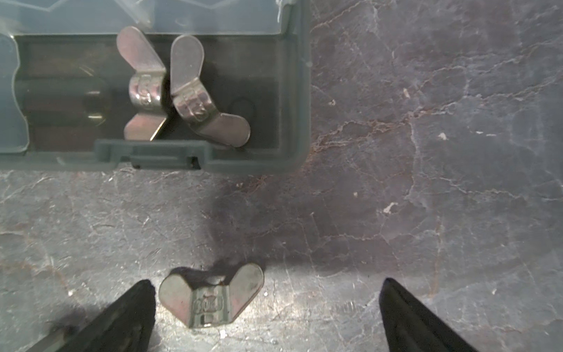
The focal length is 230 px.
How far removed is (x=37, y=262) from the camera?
12.6cm

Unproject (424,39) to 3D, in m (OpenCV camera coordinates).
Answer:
(0.079, -0.071, 0.130)

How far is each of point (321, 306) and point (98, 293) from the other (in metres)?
0.12

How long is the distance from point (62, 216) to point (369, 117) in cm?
17.9

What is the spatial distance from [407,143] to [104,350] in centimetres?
15.2

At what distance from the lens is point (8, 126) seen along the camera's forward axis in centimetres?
10.7

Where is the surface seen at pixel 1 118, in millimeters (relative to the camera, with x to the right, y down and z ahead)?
(-136, -26, 104)

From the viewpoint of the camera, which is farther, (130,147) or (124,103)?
(124,103)

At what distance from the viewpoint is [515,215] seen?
0.14 m

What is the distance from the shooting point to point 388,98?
0.13 m

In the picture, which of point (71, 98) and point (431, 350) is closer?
point (431, 350)

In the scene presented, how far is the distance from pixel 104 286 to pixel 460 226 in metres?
0.20

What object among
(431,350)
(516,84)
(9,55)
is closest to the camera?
(431,350)

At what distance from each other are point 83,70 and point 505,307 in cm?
26.1

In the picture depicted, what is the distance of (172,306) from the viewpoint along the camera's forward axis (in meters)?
0.13

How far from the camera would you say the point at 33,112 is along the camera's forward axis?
0.381ft

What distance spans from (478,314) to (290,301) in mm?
105

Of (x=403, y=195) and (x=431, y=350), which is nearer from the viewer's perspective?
(x=431, y=350)

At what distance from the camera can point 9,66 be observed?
10.7 centimetres

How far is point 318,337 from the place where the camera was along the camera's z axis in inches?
5.40

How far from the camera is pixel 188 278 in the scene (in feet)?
0.43

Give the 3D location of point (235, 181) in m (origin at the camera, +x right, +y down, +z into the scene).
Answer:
(-0.026, 0.003, 0.129)

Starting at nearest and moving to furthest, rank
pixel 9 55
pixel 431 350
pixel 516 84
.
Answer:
pixel 431 350
pixel 9 55
pixel 516 84
